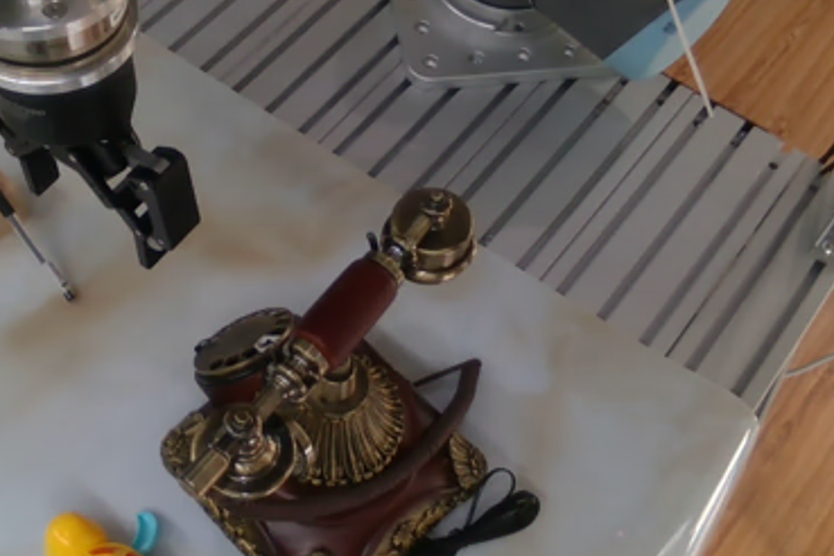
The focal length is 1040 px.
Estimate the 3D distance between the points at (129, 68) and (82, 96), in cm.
3.5
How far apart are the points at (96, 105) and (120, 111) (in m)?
0.02
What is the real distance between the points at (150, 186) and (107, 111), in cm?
4.3
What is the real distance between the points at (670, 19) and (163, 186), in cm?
50.6
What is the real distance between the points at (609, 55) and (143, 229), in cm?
50.7
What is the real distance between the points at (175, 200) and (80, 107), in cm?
7.5
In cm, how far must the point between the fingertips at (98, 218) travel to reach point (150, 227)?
7.3
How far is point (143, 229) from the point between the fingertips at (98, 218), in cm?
7.4
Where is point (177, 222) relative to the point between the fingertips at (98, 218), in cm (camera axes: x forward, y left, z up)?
-6.8, -5.6, -0.9
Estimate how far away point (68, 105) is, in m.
0.50
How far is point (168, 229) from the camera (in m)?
0.56
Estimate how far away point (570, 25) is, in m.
0.92
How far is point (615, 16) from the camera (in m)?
0.87
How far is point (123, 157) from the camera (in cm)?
55.0
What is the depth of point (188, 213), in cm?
57.8
